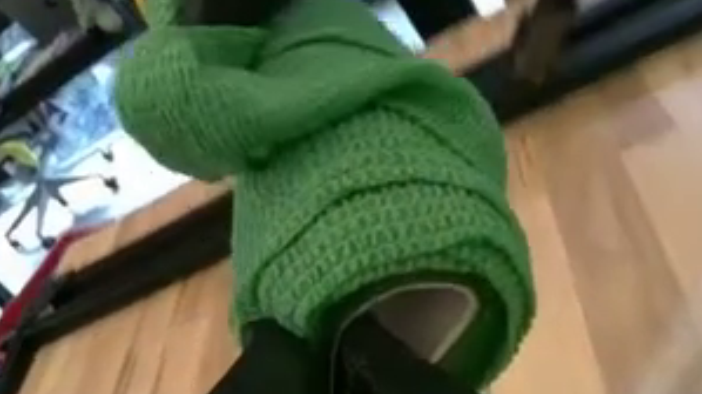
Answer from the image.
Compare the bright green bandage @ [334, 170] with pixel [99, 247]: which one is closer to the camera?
The bright green bandage @ [334, 170]
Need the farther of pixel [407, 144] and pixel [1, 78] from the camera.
Pixel [1, 78]
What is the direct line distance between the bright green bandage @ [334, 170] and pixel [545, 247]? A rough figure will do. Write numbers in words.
Thirty-five centimetres
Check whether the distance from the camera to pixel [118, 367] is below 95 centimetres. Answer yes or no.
Yes
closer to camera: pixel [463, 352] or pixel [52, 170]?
Pixel [463, 352]
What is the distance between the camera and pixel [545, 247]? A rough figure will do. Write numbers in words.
Forty-four centimetres
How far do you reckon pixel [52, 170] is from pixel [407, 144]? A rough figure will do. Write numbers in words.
Three hundred seventy centimetres
